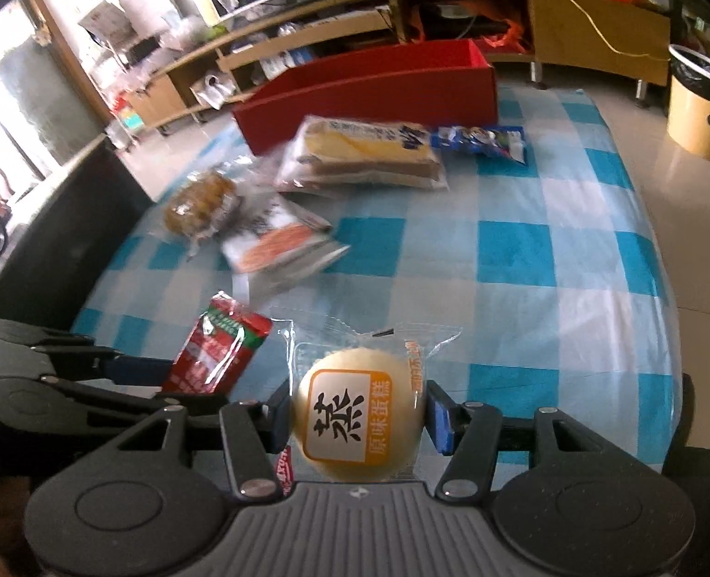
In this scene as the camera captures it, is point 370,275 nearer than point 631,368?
No

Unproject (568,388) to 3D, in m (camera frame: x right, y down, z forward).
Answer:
(0.119, 0.054, 0.159)

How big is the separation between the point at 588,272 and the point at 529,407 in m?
0.101

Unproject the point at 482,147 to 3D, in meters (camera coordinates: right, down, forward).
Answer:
(0.107, -0.121, 0.261)

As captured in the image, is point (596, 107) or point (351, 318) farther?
point (596, 107)

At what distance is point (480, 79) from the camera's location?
26.5 centimetres

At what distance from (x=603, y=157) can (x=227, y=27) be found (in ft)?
5.831

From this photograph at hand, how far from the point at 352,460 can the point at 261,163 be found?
10.68 inches

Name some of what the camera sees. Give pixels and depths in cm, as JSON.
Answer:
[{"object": "wrapped steamed cake", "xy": [356, 415], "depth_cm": 10.8}]

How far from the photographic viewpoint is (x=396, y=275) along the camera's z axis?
231 mm

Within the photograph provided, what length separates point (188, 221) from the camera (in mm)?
313

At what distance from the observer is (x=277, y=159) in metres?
0.290

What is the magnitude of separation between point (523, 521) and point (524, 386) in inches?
5.68

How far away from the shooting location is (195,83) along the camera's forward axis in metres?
1.326

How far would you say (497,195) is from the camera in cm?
24.9

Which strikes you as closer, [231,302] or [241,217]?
[231,302]

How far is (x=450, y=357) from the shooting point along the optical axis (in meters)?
0.191

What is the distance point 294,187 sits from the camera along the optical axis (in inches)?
10.26
